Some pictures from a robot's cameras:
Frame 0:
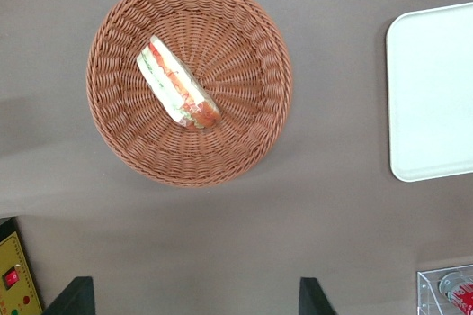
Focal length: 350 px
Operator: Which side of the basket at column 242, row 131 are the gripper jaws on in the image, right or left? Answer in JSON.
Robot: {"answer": "left"}
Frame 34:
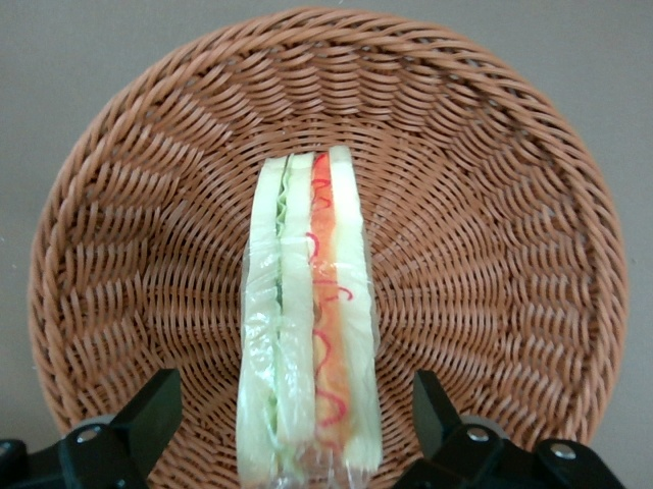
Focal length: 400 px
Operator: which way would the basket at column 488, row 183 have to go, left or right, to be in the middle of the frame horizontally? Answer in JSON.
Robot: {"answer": "left"}
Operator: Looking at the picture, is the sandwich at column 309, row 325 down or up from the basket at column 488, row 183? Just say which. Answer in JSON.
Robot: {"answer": "down"}
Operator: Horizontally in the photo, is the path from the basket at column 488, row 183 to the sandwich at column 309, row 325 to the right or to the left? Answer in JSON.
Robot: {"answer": "left"}
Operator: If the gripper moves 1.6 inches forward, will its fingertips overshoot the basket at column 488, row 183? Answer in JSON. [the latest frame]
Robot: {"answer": false}
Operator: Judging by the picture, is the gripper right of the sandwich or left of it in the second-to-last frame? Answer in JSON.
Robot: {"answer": "right"}
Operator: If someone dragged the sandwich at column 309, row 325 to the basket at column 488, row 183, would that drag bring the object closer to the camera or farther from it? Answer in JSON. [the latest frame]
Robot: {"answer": "farther"}
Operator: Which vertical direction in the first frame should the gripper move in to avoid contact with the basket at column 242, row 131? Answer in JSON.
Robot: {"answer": "down"}
